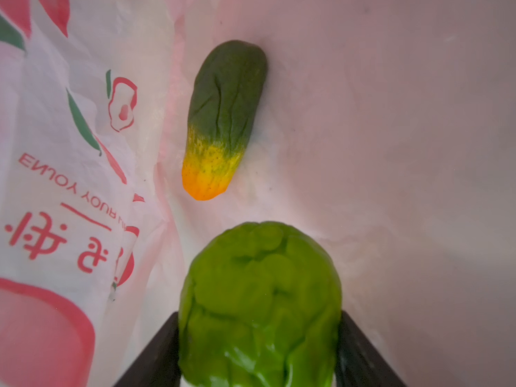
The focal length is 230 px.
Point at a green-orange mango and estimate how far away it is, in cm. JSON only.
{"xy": [226, 115], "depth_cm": 16.8}
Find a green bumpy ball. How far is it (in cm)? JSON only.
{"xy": [260, 294], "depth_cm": 8.0}
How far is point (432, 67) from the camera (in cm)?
10.4
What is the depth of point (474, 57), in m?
0.094
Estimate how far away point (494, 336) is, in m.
0.108
